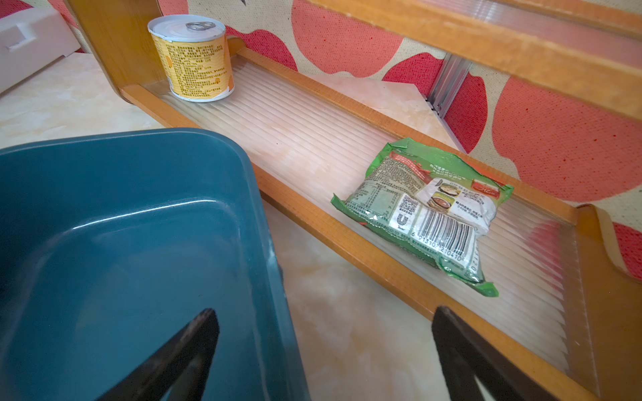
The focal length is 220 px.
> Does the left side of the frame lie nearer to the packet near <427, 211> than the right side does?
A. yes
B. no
B. no
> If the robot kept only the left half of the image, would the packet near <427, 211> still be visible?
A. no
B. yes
A. no
